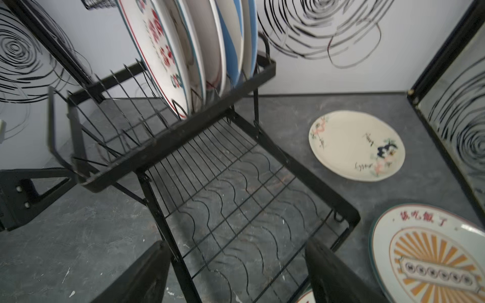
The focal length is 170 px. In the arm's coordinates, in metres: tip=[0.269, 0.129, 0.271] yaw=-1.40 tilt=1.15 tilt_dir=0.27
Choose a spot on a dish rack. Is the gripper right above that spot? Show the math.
Dish rack: at (183, 126)
Spot straight below the gripper: (264, 279)
Offset right in the picture ≈ -0.062 m
Offset up in the picture ≈ 0.120 m
Picture right, in the arm's axes = (cos(yaw), sin(yaw)) = (cos(-1.40), sin(-1.40)) = (0.170, -0.985)
Picture up, in the arm's axes = (-sin(yaw), cos(yaw)) = (0.985, 0.170)
Move = offset right × picture right + offset up × picture up = -0.062 × (0.170, -0.985) + 0.120 × (0.985, 0.170) = (0.108, 0.081) m
Target = tip + move = (0.269, 0.129) + (0.108, 0.081) = (0.377, 0.210) m
Distance to move = √(0.108² + 0.081²) = 0.135 m
Lined up (within 0.02 m)? 0.135 ≥ 0.02, so no
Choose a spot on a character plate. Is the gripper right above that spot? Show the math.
Character plate: at (434, 252)
Spot straight below the gripper: (264, 279)
Offset right in the picture ≈ 0.280 m
Offset up in the picture ≈ 0.029 m
Picture right, in the arm's axes = (cos(yaw), sin(yaw)) = (cos(-1.40), sin(-1.40)) = (0.170, -0.985)
Picture up, in the arm's axes = (-sin(yaw), cos(yaw)) = (0.985, 0.170)
Move = offset right × picture right + offset up × picture up = 0.280 × (0.170, -0.985) + 0.029 × (0.985, 0.170) = (0.076, -0.271) m
Target = tip + move = (0.269, 0.129) + (0.076, -0.271) = (0.345, -0.142) m
Distance to move = √(0.076² + (-0.271)²) = 0.281 m
Lined up (within 0.02 m)? 0.281 ≥ 0.02, so no
